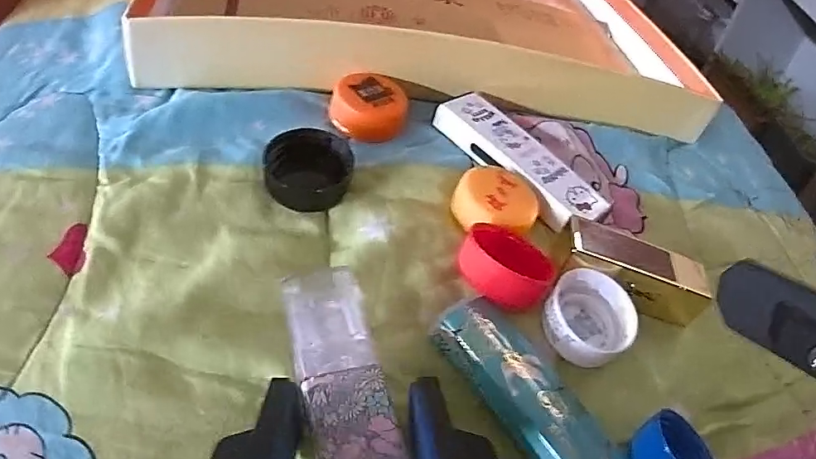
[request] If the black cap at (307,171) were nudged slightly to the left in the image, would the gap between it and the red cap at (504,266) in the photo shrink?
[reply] No
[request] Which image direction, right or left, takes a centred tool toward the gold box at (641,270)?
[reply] Right
